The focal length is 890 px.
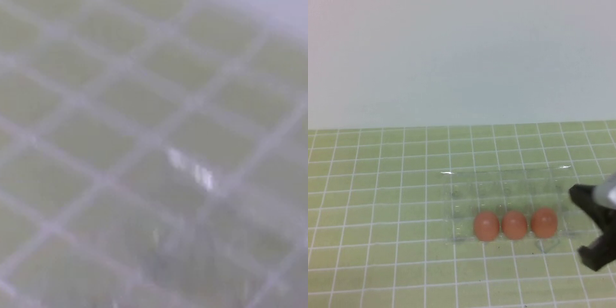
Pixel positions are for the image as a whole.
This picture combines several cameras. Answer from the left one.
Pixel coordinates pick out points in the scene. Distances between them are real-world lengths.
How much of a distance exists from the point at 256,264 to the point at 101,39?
16.7cm

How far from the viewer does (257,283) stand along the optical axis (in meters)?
0.40

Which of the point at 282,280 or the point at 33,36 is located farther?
the point at 33,36

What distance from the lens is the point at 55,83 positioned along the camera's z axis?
474 millimetres

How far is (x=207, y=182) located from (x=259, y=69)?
93mm

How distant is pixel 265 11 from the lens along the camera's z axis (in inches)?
20.80

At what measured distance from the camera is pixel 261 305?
0.39 metres

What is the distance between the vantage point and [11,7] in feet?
1.68

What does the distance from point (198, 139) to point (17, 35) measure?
0.390 feet

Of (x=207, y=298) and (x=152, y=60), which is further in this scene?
(x=152, y=60)

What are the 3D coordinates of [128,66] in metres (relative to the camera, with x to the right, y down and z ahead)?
(-0.014, -0.047, 0.490)

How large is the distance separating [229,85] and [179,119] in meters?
0.04

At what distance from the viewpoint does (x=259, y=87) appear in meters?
0.49

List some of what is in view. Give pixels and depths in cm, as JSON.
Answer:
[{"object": "tray", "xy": [198, 247], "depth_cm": 40.9}]

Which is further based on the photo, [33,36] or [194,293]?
[33,36]

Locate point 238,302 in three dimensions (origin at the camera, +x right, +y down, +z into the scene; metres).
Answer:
(0.037, 0.065, 0.389)

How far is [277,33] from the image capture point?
20.67 inches

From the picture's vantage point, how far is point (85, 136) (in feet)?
1.48
